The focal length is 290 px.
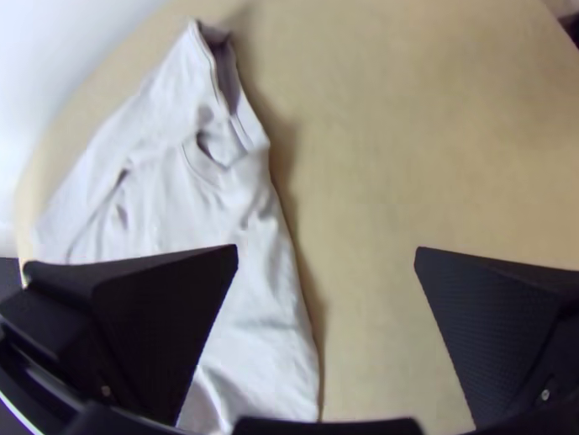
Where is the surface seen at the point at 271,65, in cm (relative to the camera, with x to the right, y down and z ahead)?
(-2.1, -14.2, 24.6)

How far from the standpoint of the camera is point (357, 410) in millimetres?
205

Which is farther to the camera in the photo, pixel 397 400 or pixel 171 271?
pixel 397 400

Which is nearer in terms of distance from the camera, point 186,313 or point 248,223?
point 186,313

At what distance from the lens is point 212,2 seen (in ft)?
0.947

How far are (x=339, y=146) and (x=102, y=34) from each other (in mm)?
487

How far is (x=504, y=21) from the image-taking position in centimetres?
15.9

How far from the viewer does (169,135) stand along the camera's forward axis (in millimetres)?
291

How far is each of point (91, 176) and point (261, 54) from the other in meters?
0.311

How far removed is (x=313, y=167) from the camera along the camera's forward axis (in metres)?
0.226

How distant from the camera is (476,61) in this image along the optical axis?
173 millimetres

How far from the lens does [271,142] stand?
0.793ft

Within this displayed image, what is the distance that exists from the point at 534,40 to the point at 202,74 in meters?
0.315

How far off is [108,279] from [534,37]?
0.319m

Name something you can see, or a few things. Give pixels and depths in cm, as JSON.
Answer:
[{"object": "shirt", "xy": [168, 198], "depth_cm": 28.6}]

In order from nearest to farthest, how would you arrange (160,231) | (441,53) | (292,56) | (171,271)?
(171,271), (441,53), (292,56), (160,231)

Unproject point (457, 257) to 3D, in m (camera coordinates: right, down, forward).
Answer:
(0.050, 0.013, 0.076)

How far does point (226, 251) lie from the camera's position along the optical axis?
0.100m
